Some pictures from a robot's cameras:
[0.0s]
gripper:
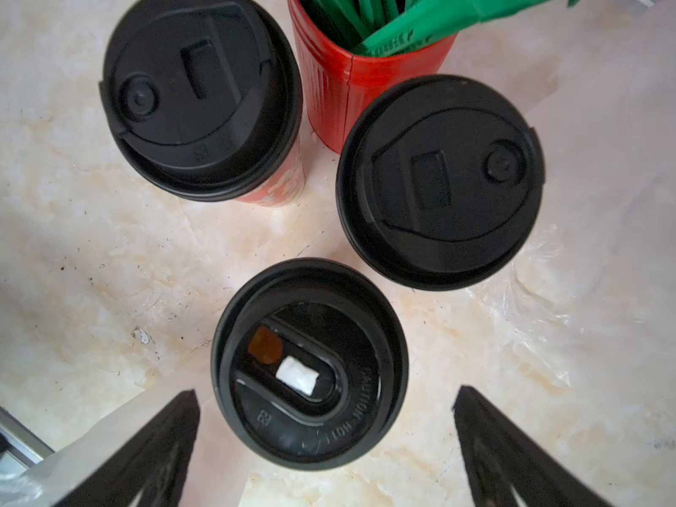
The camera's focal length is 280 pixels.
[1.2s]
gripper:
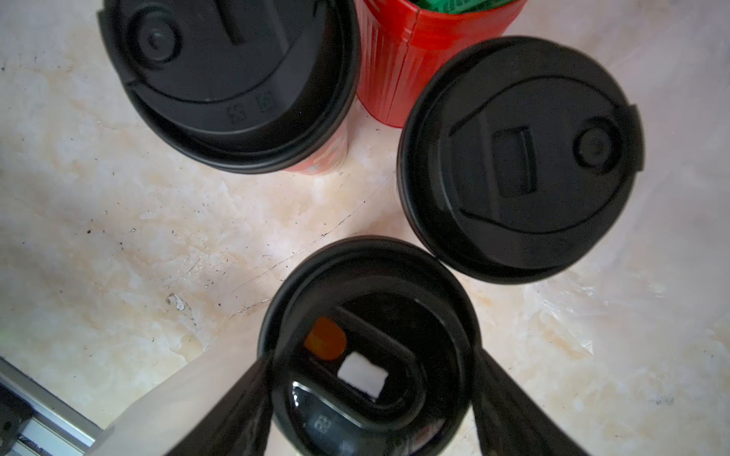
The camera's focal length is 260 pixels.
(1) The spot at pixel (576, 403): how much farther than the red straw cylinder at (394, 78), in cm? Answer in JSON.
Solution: {"result_cm": 12.1}
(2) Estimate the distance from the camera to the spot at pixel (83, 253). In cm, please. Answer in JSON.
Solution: {"result_cm": 26.2}
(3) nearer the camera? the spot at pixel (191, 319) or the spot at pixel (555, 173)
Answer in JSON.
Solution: {"result": "spot at pixel (555, 173)"}
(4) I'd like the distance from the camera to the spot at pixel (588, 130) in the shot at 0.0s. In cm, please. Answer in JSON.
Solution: {"result_cm": 30.1}
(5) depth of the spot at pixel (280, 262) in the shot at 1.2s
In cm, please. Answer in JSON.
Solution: {"result_cm": 27.0}
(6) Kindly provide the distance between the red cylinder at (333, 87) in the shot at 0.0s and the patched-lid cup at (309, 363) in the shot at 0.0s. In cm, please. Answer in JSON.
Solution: {"result_cm": 15.0}
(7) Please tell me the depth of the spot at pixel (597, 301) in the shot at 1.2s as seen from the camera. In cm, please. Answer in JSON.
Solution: {"result_cm": 28.2}
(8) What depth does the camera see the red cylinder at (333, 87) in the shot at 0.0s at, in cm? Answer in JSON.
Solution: {"result_cm": 17.5}
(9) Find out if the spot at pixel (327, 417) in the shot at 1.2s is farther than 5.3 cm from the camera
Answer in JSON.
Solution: {"result": true}
